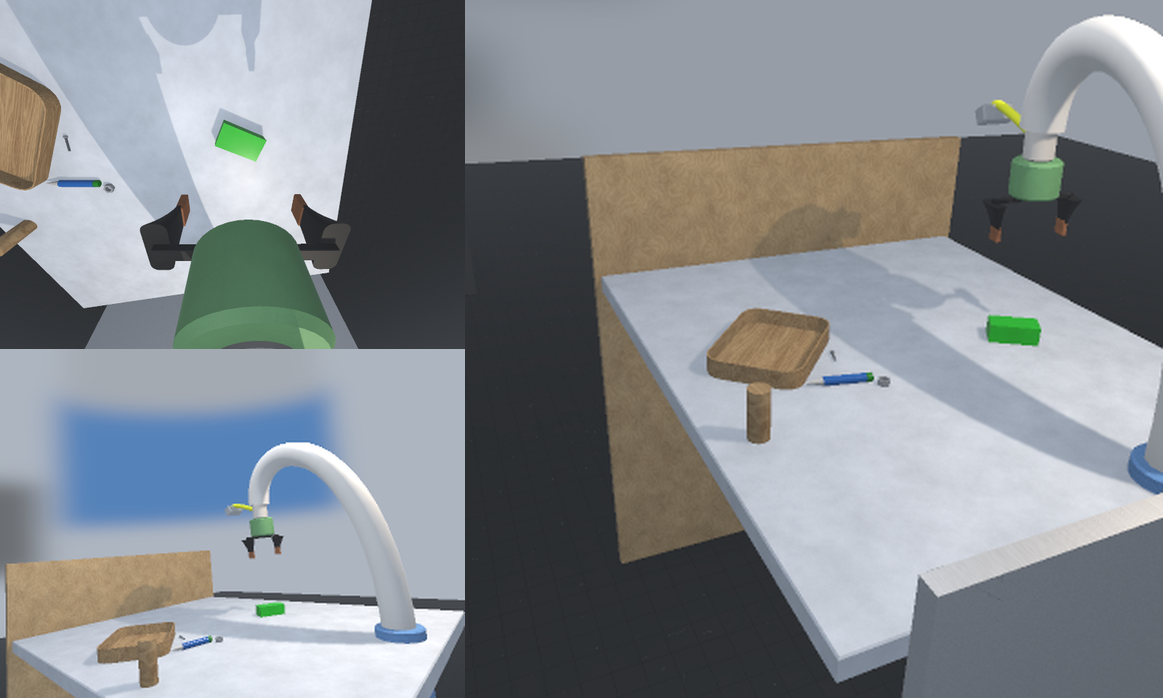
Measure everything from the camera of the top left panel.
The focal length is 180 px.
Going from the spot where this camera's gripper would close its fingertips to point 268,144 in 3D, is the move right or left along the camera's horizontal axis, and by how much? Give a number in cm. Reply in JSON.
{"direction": "right", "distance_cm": 5.8}

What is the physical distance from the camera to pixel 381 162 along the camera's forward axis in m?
1.121

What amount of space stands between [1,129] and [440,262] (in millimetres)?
2802

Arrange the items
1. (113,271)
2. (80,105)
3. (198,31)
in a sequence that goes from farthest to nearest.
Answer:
(113,271)
(80,105)
(198,31)

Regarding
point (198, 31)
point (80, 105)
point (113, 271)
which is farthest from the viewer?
point (113, 271)

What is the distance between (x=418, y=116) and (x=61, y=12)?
148.7cm

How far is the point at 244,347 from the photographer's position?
0.208 feet

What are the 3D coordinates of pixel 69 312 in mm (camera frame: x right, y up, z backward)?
(-1557, -1327, -1703)

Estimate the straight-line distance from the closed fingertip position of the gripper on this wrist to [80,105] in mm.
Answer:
304

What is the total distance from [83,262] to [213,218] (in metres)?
0.357

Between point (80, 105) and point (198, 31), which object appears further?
point (80, 105)

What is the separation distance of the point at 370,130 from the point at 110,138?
1.242m

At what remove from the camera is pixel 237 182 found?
0.363 metres

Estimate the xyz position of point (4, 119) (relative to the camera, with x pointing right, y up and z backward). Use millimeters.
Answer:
(-363, 88, -283)

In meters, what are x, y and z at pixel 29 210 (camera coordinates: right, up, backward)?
(-0.419, -0.073, -0.367)

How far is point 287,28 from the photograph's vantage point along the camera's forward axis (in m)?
0.251

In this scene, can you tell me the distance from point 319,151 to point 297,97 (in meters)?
0.113

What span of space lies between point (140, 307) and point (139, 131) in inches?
24.90

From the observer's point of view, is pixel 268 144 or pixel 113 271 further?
pixel 113 271

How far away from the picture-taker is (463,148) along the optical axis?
1.106 metres

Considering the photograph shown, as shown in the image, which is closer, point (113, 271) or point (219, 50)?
point (219, 50)

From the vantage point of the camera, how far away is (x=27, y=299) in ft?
5.154

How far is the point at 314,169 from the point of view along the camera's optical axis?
0.358 m

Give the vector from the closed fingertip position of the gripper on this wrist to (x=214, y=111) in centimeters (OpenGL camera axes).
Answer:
(-3.8, 13.4, -12.3)

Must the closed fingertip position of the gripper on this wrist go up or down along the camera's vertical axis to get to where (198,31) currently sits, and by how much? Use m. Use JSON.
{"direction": "up", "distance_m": 0.226}

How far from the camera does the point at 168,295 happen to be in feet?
1.731

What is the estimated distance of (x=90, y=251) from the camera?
0.431 meters
